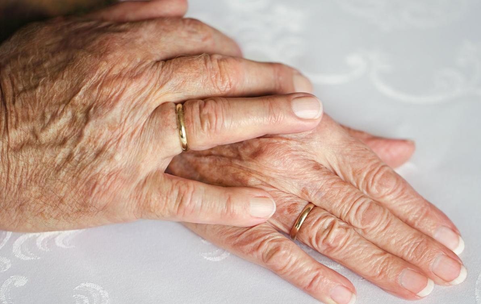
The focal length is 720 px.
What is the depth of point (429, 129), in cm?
38.3
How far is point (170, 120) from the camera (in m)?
0.32
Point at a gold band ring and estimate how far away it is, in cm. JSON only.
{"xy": [182, 127], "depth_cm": 31.6}
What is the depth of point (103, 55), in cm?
32.8
